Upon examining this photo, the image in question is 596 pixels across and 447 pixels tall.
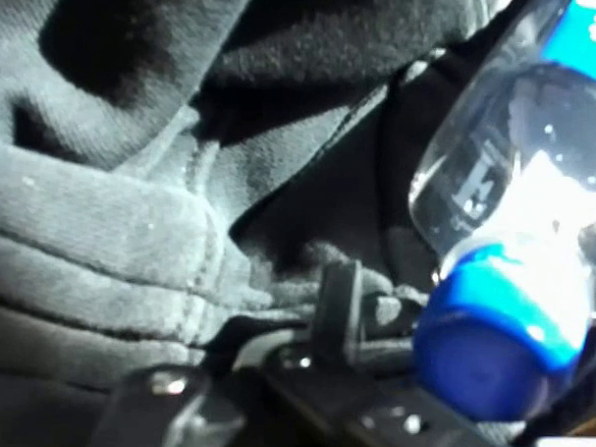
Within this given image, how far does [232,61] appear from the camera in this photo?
0.603 ft

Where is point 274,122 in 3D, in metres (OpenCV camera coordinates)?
(-0.006, -0.028, 0.204)

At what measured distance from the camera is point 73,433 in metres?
0.156

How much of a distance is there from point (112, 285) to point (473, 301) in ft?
0.235

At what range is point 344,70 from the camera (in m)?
0.187

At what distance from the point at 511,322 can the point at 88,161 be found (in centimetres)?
10.4

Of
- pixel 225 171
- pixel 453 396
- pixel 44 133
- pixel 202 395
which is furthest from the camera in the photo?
pixel 225 171

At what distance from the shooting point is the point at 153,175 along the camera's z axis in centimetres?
19.5

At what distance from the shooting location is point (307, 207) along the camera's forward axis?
0.686ft

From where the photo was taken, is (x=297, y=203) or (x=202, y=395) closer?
(x=202, y=395)

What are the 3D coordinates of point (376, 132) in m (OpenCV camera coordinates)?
(0.023, -0.027, 0.213)

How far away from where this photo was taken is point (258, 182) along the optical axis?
8.21 inches

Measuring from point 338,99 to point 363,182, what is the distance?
0.025 m

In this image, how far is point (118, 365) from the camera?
0.500 feet

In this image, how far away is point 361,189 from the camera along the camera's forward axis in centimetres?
21.1

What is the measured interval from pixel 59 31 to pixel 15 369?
75 mm

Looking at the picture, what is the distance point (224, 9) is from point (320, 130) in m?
0.054

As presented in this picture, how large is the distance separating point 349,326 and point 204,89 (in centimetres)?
9.5

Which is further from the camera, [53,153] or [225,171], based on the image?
[225,171]

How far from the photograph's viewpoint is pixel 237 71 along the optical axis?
0.185 meters

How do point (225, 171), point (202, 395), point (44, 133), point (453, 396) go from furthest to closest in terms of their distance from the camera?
point (225, 171) > point (44, 133) > point (453, 396) > point (202, 395)

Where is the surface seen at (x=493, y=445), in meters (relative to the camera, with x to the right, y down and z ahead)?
(0.024, 0.027, 0.086)

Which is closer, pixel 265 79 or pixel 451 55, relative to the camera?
pixel 265 79
